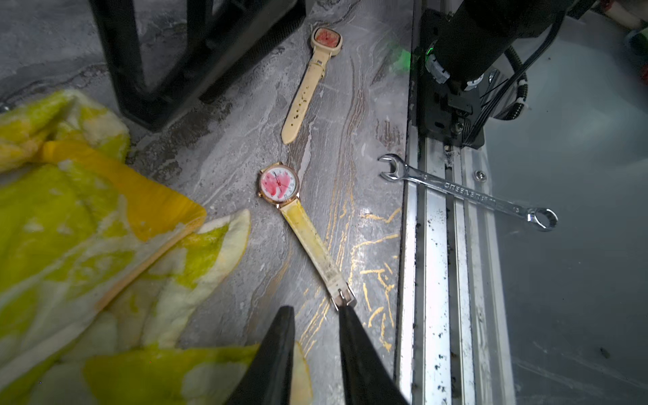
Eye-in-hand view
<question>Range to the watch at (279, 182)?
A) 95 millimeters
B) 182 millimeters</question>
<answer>B) 182 millimeters</answer>
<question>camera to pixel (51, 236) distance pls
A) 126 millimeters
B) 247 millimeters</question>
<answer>A) 126 millimeters</answer>
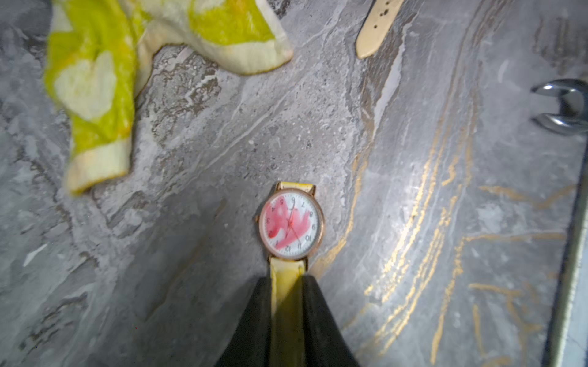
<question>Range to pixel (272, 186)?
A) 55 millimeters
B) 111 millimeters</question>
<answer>B) 111 millimeters</answer>
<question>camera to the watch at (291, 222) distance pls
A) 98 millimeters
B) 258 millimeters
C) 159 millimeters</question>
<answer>A) 98 millimeters</answer>
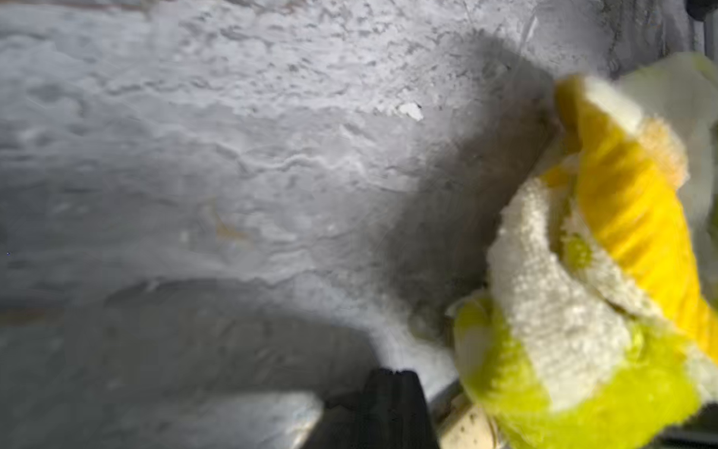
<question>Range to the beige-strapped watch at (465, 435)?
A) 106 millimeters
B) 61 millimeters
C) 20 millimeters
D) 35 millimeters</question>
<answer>A) 106 millimeters</answer>
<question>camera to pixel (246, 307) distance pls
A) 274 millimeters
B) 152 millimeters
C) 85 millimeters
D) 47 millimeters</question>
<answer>C) 85 millimeters</answer>
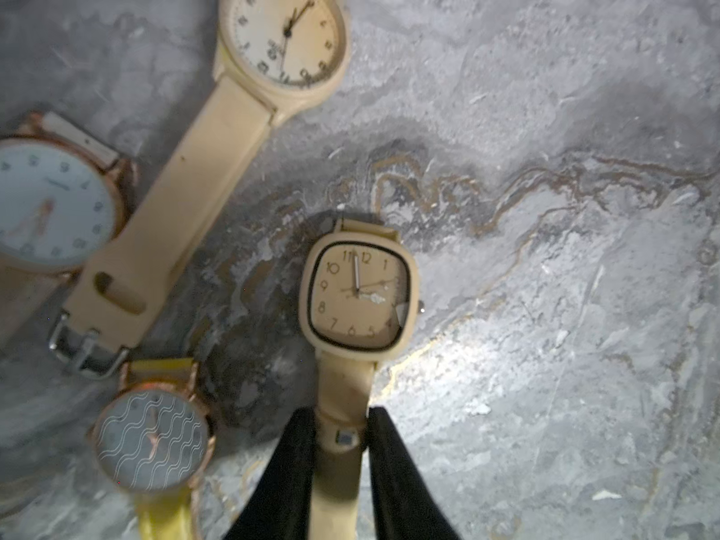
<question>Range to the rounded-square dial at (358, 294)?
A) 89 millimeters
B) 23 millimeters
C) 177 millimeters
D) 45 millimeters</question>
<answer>A) 89 millimeters</answer>
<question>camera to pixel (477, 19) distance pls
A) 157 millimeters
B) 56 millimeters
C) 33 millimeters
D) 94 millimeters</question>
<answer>D) 94 millimeters</answer>
